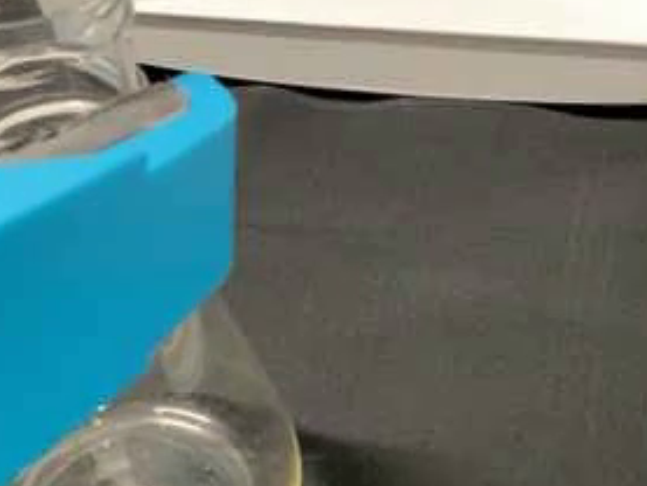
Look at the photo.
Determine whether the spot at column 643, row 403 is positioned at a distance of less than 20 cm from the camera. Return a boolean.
false
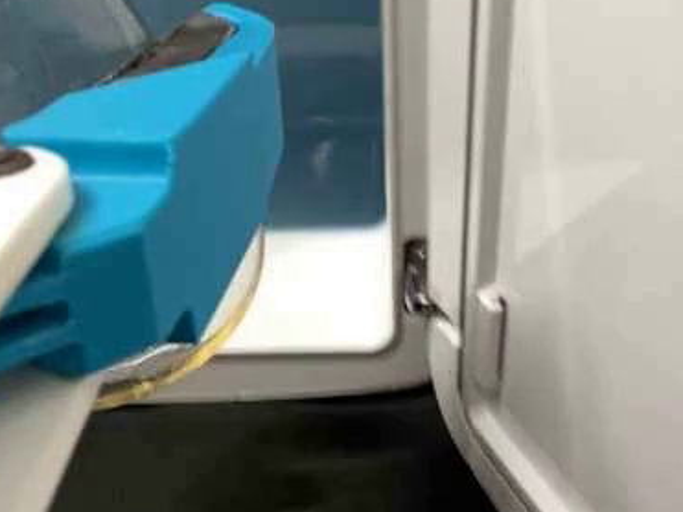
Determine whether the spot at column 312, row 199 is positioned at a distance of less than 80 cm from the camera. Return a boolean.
true
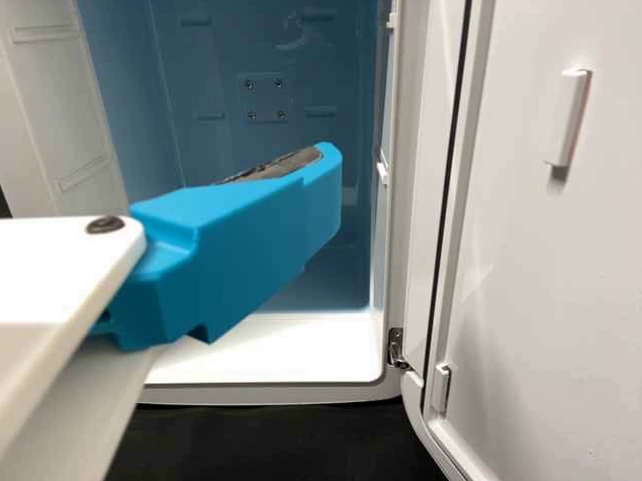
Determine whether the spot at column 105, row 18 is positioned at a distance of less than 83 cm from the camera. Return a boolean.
true
